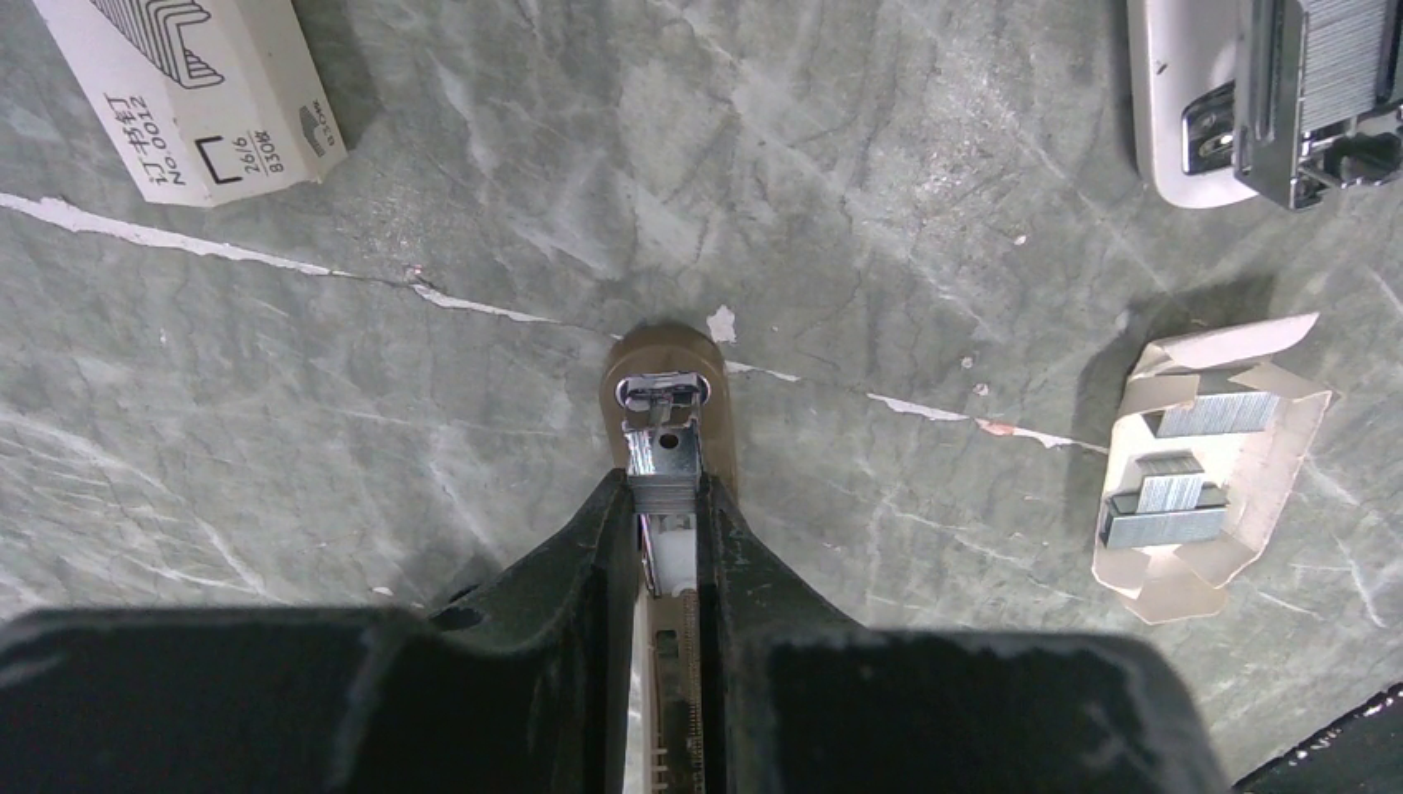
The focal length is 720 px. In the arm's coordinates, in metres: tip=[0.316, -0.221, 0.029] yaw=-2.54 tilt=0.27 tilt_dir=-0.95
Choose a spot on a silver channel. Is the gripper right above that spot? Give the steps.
Silver channel: at (667, 459)
Going straight down, the gripper lands at: (672, 453)
Error right in the picture: about -0.001 m
Error up in the picture: about 0.000 m
Picture right, in the arm's axes = (cos(yaw), sin(yaw)) = (cos(-2.54), sin(-2.54)) = (-0.824, -0.566)
Picture up, in the arm's axes = (-sin(yaw), cos(yaw)) = (0.566, -0.824)
Move = error right * picture right + error up * picture up = -0.001 * (-0.824, -0.566) + 0.000 * (0.566, -0.824) = (0.001, 0.001) m
New position = tip + move = (0.316, -0.221) + (0.001, 0.001) = (0.317, -0.220) m
Length of the move = sqrt(0.001^2 + 0.001^2) = 0.001 m
Lined up (within 0.02 m)? 0.001 < 0.02, so yes
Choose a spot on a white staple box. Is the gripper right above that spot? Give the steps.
White staple box: at (199, 91)
Going straight down, the gripper lands at: (672, 453)
Error right in the picture: about -0.066 m
Error up in the picture: about 0.078 m
Picture right, in the arm's axes = (cos(yaw), sin(yaw)) = (cos(-2.54), sin(-2.54)) = (-0.824, -0.566)
Picture up, in the arm's axes = (-sin(yaw), cos(yaw)) = (0.566, -0.824)
Move = error right * picture right + error up * picture up = -0.066 * (-0.824, -0.566) + 0.078 * (0.566, -0.824) = (0.099, -0.027) m
New position = tip + move = (0.316, -0.221) + (0.099, -0.027) = (0.415, -0.248) m
Length of the move = sqrt(0.099^2 + (-0.027)^2) = 0.103 m
Lined up (within 0.02 m)? 0.103 >= 0.02, so no
